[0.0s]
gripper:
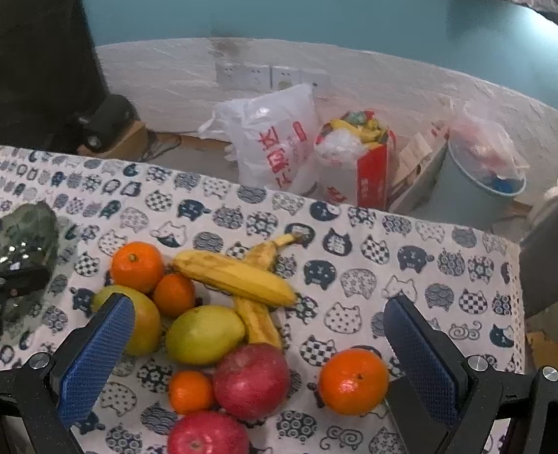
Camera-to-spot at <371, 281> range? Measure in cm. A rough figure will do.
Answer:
34 centimetres
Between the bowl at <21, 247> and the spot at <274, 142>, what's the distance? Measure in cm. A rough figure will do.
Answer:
64 centimetres
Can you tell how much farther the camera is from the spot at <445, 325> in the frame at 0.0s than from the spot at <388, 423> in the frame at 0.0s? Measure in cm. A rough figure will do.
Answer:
6 centimetres
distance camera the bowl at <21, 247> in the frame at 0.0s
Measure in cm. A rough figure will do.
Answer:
38 centimetres
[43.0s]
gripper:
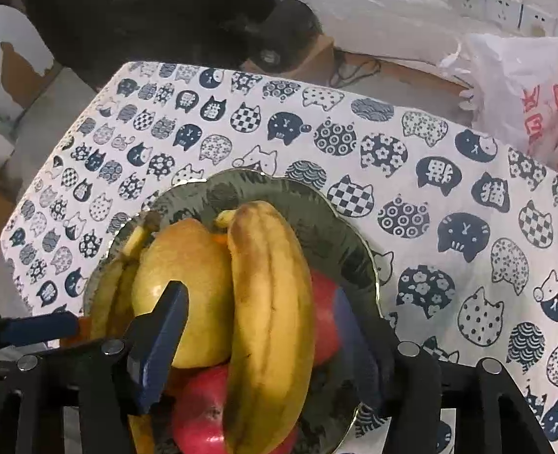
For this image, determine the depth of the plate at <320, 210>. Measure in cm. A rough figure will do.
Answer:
20 centimetres
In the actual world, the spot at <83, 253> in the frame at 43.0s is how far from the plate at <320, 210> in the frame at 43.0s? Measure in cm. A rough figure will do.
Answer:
29 centimetres
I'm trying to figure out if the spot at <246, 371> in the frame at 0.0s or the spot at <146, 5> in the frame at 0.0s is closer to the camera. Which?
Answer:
the spot at <246, 371> in the frame at 0.0s
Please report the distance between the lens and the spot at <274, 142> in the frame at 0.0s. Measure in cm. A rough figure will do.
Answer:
78 centimetres
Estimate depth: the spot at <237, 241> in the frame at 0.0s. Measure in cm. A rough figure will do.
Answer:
39 centimetres
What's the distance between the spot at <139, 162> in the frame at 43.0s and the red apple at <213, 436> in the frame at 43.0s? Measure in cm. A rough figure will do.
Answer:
33 centimetres
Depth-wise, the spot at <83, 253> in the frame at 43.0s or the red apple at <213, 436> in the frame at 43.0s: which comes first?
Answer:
the red apple at <213, 436> in the frame at 43.0s
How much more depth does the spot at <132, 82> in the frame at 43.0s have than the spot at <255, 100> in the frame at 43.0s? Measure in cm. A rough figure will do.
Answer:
11 centimetres
